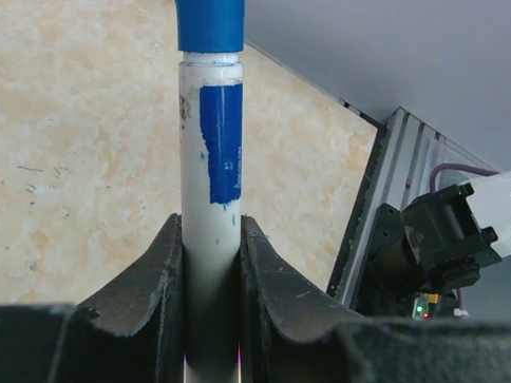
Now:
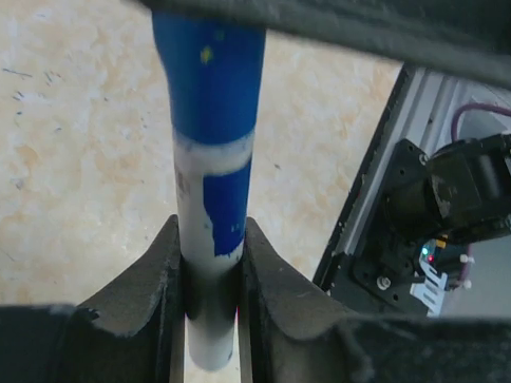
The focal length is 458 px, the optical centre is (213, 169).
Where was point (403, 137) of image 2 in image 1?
[383, 202]
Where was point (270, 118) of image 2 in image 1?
[257, 193]
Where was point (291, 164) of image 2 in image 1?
[280, 233]
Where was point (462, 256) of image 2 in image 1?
[456, 310]
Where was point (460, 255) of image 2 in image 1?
[453, 309]
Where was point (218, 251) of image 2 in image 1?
moved
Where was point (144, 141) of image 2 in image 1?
[143, 221]
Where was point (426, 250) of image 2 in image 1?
[419, 307]
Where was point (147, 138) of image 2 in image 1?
[146, 218]
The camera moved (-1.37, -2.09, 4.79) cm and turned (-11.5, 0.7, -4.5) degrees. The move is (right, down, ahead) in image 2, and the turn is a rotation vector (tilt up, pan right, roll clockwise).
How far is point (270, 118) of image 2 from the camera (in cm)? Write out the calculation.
Match in image 1: (257, 193)
Lens distortion: small
Corrected for the turn = (257, 193) rotated by (11.5, -0.7, 4.5) degrees = (253, 104)
Disparity in x = 253 - 270 = -17 px
Pixels from centre = 253 - 213 = 40 px
Depth = (focal length * move right - pixels from centre * move ahead) / disparity = (458 * (-1.37) - 40 * 4.79) / (-17) = (-627.46 - 191.6) / (-17) = -819.06 / (-17) = 48.2 cm
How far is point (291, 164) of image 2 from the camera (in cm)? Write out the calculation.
Match in image 1: (280, 233)
Lens distortion: small
Corrected for the turn = (280, 233) rotated by (11.5, -0.7, 4.5) degrees = (272, 145)
Disparity in x = 272 - 291 = -19 px
Pixels from centre = 272 - 213 = 59 px
Depth = (focal length * move right - pixels from centre * move ahead) / disparity = (458 * (-1.37) - 59 * 4.79) / (-19) = (-627.46 - 282.61) / (-19) = -910.07 / (-19) = 47.9 cm
